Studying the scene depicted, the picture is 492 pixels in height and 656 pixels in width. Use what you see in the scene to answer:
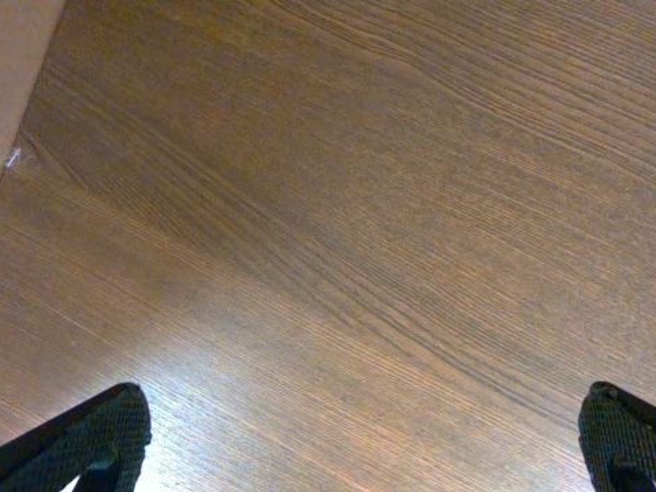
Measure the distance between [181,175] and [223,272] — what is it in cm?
7.8

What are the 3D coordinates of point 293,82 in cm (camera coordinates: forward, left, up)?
(31.3, 2.4, 11.4)

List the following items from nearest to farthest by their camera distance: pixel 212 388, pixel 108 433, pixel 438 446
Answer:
pixel 108 433
pixel 438 446
pixel 212 388

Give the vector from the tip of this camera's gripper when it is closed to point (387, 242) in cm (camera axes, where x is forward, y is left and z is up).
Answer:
(20.5, -3.3, 3.6)

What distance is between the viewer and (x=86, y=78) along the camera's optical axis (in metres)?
0.35

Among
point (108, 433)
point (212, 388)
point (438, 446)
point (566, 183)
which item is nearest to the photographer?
point (108, 433)

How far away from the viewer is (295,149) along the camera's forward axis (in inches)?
12.35

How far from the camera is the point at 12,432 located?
1.251ft

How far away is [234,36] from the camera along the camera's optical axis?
322 millimetres

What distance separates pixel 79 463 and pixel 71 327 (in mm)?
327

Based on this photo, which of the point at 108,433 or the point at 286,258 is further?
the point at 286,258

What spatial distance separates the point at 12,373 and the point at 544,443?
40.9 cm

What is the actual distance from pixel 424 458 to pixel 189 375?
0.593 feet

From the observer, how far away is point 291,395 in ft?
1.05

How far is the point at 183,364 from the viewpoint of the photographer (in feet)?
1.12

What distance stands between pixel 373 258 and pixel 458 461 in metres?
0.15

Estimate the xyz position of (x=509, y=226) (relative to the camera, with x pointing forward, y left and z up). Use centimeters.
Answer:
(28.0, -11.8, 1.3)

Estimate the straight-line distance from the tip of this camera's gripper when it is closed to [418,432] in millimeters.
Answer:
231

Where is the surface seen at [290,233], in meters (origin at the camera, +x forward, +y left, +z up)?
(0.317, 0.026, 0.009)

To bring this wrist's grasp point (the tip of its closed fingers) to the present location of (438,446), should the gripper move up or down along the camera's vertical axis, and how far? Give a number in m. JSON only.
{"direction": "down", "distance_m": 0.103}

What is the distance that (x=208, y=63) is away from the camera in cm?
32.8

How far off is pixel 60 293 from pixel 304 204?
8.22 inches

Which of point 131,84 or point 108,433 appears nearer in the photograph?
point 108,433

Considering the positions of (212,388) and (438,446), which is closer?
(438,446)

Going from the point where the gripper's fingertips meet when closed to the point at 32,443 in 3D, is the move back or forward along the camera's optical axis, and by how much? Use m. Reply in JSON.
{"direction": "back", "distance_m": 0.024}

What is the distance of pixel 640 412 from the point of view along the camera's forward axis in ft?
0.23

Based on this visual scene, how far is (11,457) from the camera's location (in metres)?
0.07
